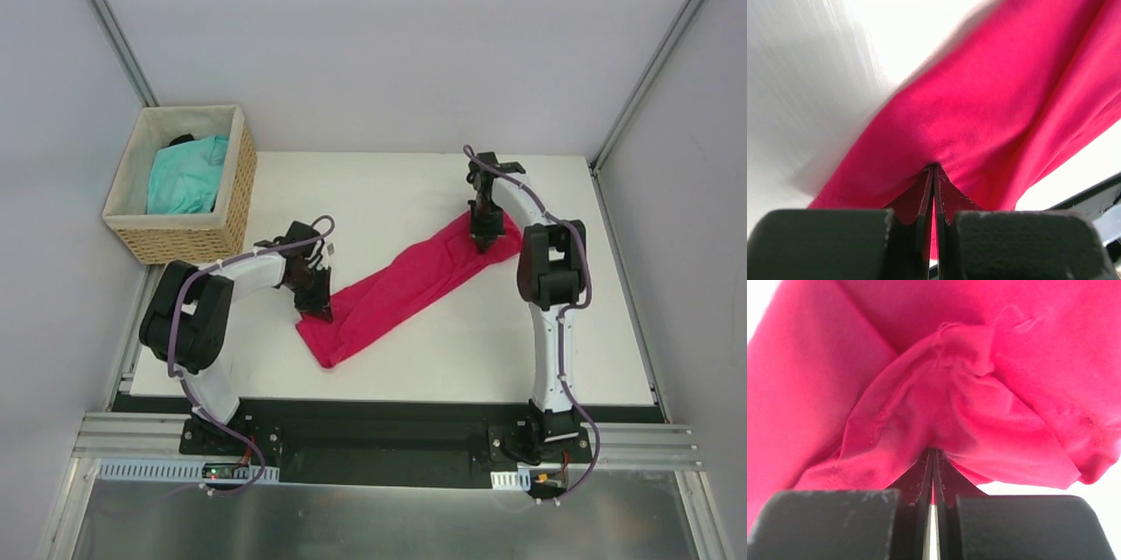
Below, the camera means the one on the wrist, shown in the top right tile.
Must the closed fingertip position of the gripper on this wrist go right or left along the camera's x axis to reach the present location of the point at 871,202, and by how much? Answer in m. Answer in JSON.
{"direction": "left", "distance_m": 0.038}

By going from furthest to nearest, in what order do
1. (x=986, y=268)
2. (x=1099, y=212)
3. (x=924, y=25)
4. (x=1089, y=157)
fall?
(x=1099, y=212) → (x=1089, y=157) → (x=924, y=25) → (x=986, y=268)

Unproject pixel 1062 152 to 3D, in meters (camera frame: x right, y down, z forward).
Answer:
(0.099, 0.007, 0.177)

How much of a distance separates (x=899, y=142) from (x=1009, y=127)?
0.068 m

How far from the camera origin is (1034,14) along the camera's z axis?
9.8cm

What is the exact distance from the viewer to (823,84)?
0.086 m

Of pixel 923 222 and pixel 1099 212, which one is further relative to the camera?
pixel 1099 212

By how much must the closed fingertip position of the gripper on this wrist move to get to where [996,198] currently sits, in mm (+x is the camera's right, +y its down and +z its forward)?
(47, 24, 21)

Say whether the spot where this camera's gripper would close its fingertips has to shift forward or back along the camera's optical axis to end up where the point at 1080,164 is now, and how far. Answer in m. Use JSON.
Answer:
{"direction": "forward", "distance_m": 0.093}

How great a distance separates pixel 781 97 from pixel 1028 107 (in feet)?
0.401

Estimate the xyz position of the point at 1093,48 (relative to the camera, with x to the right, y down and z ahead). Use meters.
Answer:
(0.079, -0.048, 0.114)

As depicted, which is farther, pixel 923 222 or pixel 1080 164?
pixel 1080 164

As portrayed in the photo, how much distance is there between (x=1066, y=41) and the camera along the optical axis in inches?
4.48

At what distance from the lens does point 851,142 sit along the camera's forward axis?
11.0 cm

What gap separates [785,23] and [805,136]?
0.045 metres

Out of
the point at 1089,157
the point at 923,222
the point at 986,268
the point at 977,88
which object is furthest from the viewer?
the point at 1089,157

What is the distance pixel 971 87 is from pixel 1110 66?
3.35 inches

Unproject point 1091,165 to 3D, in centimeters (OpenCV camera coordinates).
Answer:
(17.8, 2.5, 25.7)

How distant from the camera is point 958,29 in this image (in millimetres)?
94

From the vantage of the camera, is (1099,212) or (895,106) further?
(1099,212)

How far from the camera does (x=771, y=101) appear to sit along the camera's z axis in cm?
8.3

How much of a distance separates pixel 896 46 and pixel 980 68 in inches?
1.64

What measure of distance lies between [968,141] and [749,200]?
0.376 feet

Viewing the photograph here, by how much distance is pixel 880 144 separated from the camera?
0.386ft

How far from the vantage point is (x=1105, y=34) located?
0.365ft

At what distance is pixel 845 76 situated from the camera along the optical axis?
0.088 m

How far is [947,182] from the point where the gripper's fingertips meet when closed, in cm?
4.0
